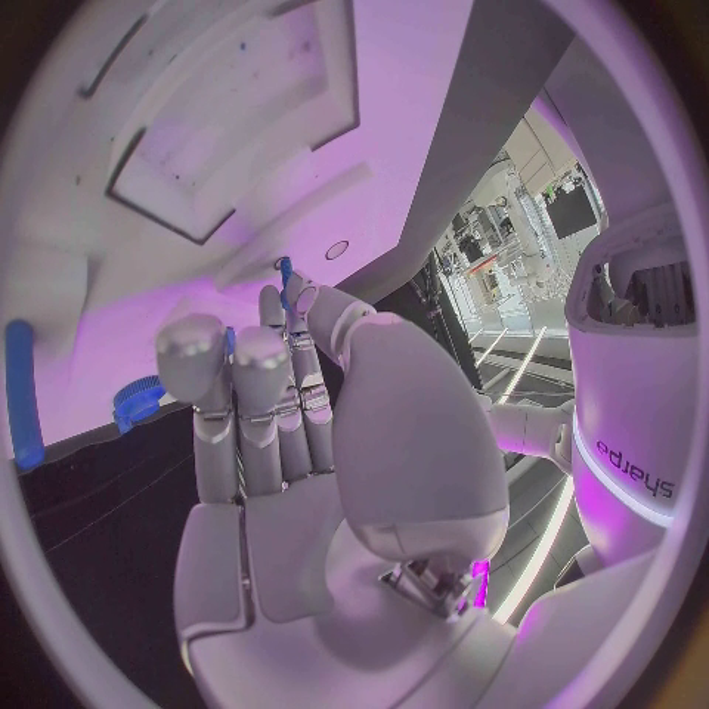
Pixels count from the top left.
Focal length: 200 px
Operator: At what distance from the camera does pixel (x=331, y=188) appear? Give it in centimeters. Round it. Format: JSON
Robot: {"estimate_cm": 9}
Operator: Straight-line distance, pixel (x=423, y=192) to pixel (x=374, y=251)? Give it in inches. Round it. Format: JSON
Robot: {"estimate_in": 3}
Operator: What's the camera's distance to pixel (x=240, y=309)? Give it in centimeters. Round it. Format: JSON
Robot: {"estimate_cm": 15}
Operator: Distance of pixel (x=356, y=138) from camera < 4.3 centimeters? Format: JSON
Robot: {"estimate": false}
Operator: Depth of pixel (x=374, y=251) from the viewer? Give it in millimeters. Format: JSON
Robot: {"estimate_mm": 224}
